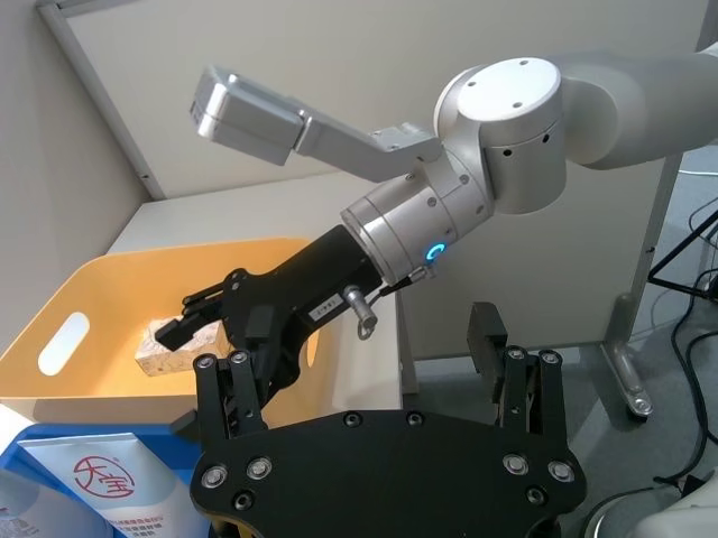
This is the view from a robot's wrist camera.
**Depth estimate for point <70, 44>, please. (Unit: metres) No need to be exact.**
0.73 m

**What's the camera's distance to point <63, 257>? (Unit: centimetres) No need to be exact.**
74 cm

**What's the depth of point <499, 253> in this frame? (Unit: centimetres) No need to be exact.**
104 cm

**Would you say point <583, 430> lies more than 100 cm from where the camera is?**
Yes

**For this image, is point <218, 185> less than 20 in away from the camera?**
No

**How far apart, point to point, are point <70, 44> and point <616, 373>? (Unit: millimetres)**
1496 mm

